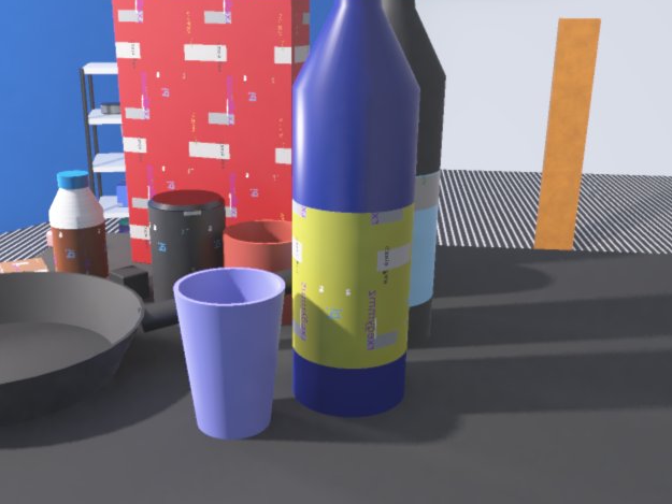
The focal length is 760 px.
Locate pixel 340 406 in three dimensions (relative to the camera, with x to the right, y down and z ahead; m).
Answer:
(0.003, 0.113, 0.551)

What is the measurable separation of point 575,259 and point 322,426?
50.1cm

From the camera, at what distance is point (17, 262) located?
782 mm

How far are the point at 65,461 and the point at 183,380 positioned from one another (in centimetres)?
12.9

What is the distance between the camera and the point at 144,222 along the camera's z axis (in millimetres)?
866

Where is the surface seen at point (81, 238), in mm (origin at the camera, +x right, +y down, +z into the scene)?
(-255, -14, 755)

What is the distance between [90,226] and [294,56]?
0.266 meters

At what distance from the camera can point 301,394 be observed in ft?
1.865

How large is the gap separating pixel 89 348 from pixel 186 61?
322 millimetres

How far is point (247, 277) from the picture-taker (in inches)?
21.58

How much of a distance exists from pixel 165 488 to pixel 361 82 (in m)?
0.284

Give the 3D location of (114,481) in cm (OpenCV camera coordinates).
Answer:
(-14.0, 14.5, 47.1)

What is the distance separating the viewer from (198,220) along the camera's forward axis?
0.705 meters

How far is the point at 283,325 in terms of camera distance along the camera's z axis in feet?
2.344

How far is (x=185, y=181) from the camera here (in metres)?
0.834

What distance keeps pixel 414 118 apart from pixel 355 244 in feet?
0.305

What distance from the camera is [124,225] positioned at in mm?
2759

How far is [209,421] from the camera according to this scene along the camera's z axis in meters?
0.520
